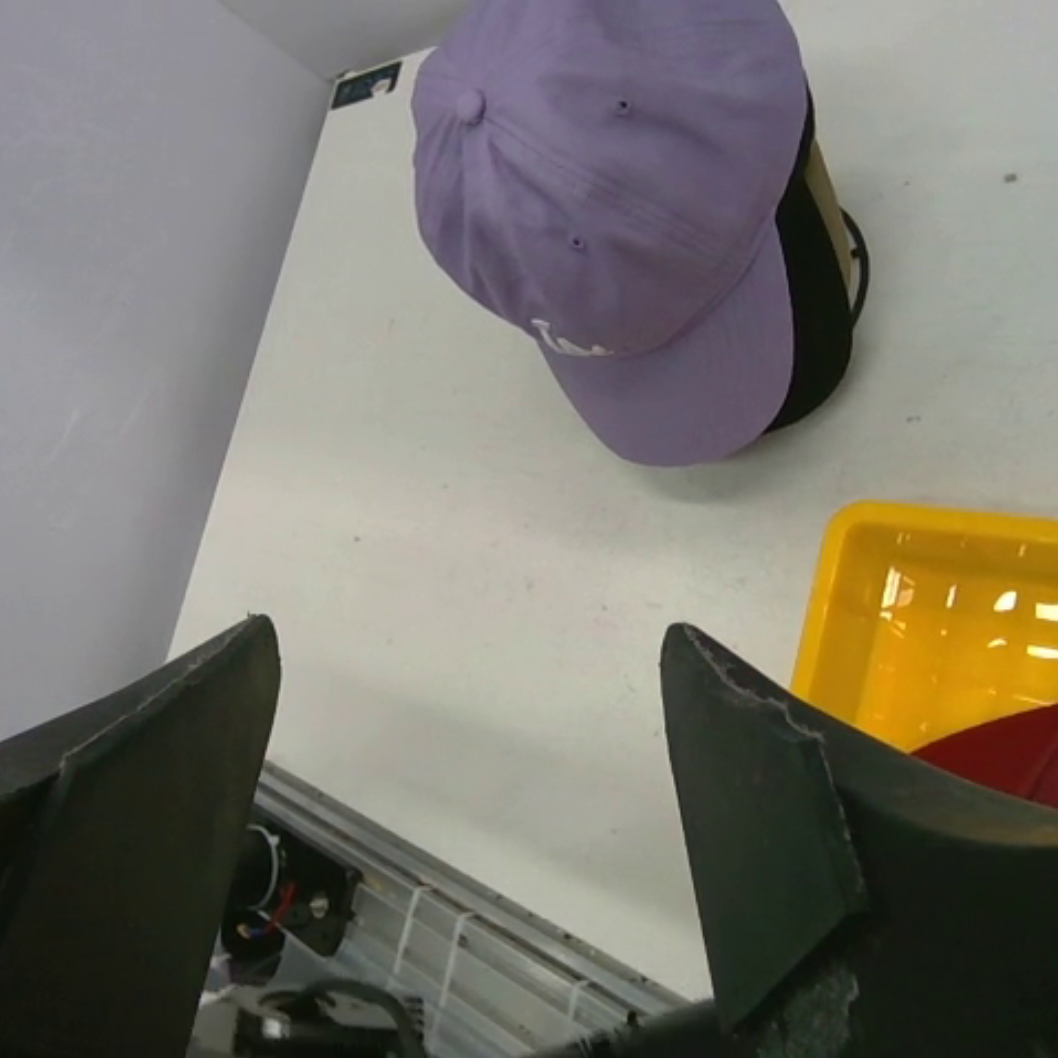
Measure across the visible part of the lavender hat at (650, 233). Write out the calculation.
Actual span ≈ 16.9 cm
Edges: (422, 233), (776, 233)
Span in the image = 776 - 422 = 354 px
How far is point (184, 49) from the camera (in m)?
0.870
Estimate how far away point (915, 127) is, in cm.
50.9
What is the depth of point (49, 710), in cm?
88.1
